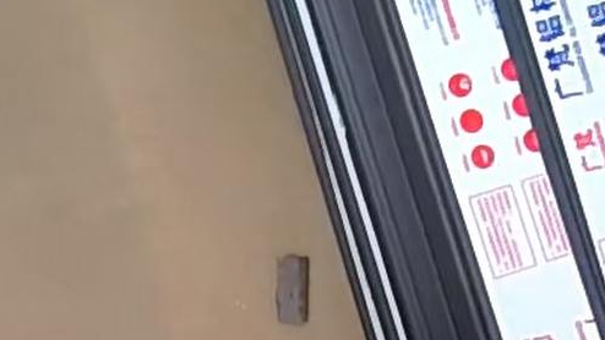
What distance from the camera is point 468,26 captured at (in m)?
0.514

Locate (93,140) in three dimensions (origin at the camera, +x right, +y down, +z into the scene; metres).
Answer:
(-0.219, -0.032, 0.972)

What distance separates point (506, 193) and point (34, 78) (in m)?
0.615

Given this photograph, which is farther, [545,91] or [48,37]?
[48,37]

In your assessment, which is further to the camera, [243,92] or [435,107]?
[243,92]

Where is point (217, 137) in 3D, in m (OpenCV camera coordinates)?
(-0.089, -0.034, 0.972)

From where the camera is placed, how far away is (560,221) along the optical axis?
0.515 metres

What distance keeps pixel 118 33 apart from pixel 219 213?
0.215 m

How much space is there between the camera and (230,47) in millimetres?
965

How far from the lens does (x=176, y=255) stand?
38.37 inches

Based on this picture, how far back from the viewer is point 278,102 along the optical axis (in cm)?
96.5

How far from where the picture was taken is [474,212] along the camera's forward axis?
0.508 m

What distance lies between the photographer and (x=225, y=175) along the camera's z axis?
0.973m

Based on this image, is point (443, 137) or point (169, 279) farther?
point (169, 279)

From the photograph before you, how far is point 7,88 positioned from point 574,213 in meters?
0.656

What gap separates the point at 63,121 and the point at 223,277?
0.235 metres

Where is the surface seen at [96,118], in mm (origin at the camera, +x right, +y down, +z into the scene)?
(-216, -55, 971)

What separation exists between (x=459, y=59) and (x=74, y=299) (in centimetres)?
59.2

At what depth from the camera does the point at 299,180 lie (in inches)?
38.09

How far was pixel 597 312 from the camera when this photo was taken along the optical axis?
515 millimetres

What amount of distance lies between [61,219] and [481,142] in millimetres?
581
